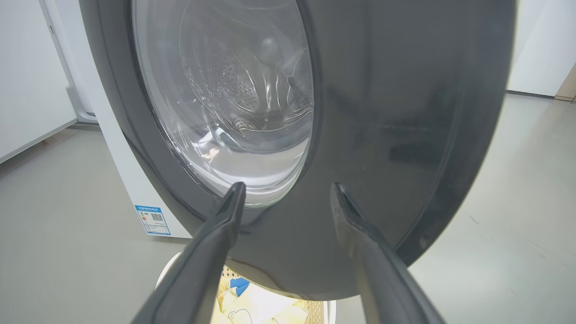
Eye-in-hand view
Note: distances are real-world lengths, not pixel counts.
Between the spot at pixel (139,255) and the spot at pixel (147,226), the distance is 0.08 m.
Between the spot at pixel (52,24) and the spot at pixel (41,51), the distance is 0.13 m.
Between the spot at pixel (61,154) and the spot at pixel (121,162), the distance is 0.79 m.
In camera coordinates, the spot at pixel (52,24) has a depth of 0.88 m.
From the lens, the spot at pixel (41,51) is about 0.86 m away.
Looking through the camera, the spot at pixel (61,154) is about 0.93 m away.
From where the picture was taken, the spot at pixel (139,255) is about 0.56 m away.
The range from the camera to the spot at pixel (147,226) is 0.57 m.
